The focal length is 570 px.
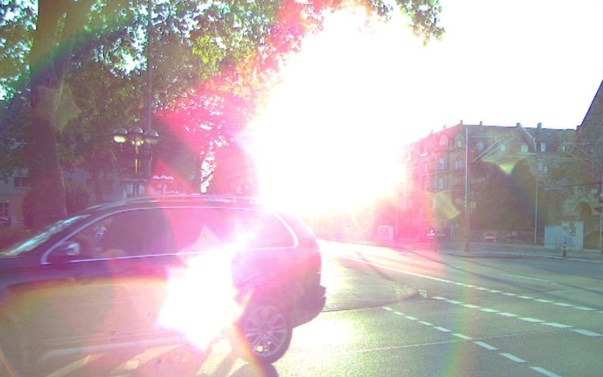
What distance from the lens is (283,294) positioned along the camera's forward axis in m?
6.22

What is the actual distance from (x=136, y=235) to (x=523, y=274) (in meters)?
16.3

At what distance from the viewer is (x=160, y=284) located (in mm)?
5425

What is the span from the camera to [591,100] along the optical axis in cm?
7056

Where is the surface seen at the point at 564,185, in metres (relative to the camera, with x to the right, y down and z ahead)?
(30.41, -0.20, 68.86)

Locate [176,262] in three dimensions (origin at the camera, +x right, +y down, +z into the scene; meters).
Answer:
(-1.29, 0.73, 5.75)

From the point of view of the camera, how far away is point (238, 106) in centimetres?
5817

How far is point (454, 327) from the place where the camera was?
863 centimetres

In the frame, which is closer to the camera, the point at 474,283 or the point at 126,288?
the point at 126,288

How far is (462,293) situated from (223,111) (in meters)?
43.6

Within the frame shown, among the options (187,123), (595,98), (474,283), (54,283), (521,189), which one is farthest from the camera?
(521,189)

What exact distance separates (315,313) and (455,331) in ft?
9.36

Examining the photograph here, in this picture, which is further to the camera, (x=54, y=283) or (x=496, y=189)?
(x=496, y=189)

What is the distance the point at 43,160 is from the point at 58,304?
914cm

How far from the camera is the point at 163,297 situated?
5.44 m

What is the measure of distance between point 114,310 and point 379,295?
26.8 ft

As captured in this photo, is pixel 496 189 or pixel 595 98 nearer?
pixel 595 98

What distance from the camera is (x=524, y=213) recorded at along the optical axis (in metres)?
75.4

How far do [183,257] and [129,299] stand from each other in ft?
2.43

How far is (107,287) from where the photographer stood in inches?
202

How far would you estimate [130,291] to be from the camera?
5242mm

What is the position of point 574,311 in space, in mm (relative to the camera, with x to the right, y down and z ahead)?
(5043, 2194, 10882)

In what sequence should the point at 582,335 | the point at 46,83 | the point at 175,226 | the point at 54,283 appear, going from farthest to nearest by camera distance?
the point at 46,83
the point at 582,335
the point at 175,226
the point at 54,283
